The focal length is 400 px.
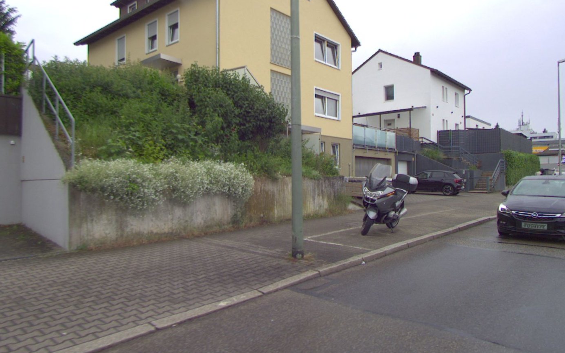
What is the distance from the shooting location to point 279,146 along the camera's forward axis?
13666mm

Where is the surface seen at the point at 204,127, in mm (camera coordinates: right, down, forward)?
(-1936, -1179, 9996)

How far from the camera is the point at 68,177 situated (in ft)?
22.3

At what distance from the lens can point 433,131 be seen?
3314 cm

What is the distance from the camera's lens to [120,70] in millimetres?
10688

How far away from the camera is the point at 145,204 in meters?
7.82

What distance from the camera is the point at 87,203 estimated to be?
23.3 feet

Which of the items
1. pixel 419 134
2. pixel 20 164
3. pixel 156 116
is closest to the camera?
pixel 156 116

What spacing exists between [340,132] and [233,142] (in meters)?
13.0

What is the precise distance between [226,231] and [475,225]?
23.2 feet

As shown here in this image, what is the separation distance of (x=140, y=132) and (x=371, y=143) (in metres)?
18.9

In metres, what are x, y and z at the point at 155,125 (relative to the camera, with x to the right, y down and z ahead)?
(-3.04, -1.18, 9.53)

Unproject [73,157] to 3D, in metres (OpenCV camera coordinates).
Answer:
(-4.02, -0.34, 7.62)

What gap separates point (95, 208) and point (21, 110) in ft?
17.3

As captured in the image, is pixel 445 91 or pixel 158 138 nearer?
pixel 158 138

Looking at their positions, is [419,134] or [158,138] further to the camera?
[419,134]

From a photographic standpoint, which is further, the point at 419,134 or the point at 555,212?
the point at 419,134

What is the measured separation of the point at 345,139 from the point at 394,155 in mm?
6461

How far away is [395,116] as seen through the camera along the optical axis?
35.1 meters

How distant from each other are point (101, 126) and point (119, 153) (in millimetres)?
950

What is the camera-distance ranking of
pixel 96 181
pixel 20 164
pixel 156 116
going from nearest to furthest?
pixel 96 181 → pixel 156 116 → pixel 20 164

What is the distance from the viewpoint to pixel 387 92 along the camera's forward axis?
35.8 m

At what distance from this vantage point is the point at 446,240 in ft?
29.0
